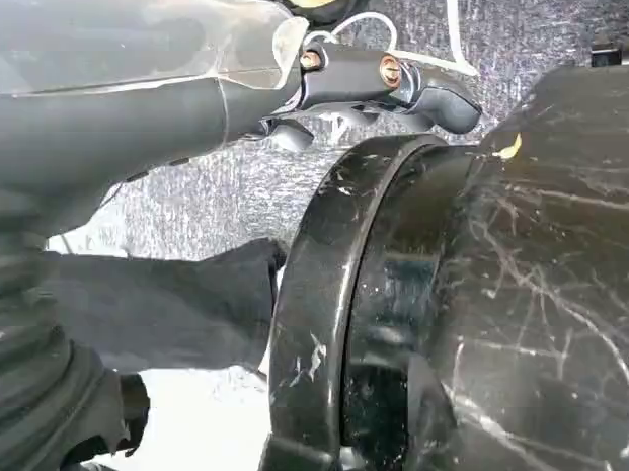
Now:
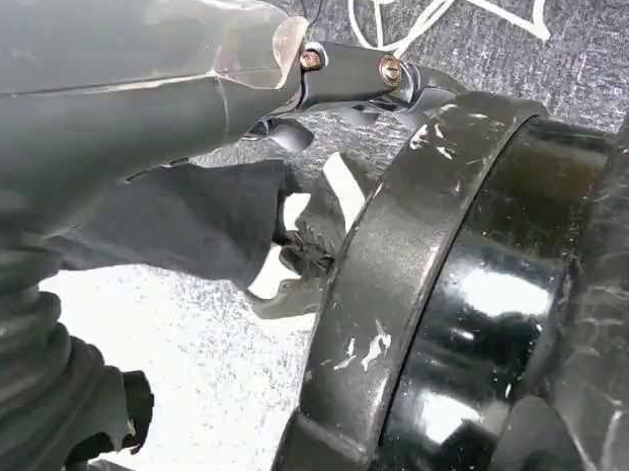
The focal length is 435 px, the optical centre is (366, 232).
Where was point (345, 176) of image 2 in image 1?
hidden
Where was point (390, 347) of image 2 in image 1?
[327, 355]
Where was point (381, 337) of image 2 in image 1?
[318, 349]
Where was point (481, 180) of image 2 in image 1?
[376, 206]
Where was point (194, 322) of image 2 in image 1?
[213, 418]
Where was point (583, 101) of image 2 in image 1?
hidden
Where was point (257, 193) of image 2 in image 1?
[250, 275]
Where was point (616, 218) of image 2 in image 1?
[465, 208]
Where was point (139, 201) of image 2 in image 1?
[135, 307]
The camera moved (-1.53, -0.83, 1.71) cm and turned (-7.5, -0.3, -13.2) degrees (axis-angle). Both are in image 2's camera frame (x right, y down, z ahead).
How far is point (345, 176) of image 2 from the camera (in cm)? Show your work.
Match in image 1: hidden, so can't triangulate
Estimated depth ≈ 73.1 cm
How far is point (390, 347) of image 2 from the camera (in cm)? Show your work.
Match in image 1: (327, 355)
Lens distortion: small
With the camera's turn undone = (327, 355) rotated by (7.5, 0.3, 13.2) degrees = (310, 284)
Disparity in x = 310 - 390 = -80 px
Pixels from centre = 310 - 366 = -56 px
Depth = (focal length × move right - pixels from centre × move ahead) / disparity = (435 × (-1.53) - (-56) × 1.71) / (-80) = (-665.55 - (-95.76)) / (-80) = -569.79 / (-80) = 7.1 cm
